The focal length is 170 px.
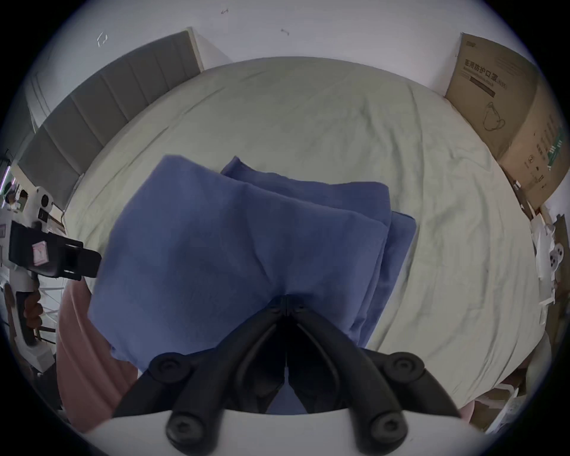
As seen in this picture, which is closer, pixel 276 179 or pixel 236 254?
pixel 236 254

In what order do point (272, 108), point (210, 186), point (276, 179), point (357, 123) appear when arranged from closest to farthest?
point (210, 186) → point (276, 179) → point (357, 123) → point (272, 108)

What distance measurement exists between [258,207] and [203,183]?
5.7cm

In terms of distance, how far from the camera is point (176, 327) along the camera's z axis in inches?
3.84

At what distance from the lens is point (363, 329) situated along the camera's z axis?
10.3 cm

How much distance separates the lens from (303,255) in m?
0.106

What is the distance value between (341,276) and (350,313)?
0.026m

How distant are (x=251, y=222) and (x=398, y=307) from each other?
13.6 cm

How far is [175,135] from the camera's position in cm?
24.0

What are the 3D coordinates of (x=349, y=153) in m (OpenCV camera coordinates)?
(0.078, -0.090, 0.181)

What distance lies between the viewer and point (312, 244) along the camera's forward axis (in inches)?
4.15

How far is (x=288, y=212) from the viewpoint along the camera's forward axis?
4.49 inches

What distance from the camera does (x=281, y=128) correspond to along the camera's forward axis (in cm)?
21.1

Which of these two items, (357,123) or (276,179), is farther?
(357,123)

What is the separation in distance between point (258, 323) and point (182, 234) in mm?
94

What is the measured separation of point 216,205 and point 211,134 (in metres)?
0.172

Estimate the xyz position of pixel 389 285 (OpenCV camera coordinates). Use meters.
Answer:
(0.083, 0.046, 0.113)

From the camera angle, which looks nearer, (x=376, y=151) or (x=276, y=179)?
(x=276, y=179)

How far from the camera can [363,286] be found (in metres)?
0.097

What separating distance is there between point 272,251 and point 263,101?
0.990 ft

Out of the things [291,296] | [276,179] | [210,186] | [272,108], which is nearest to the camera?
[291,296]

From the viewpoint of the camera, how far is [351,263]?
9.7cm

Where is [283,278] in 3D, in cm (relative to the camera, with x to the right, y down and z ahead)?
(-0.1, 3.2, 10.6)
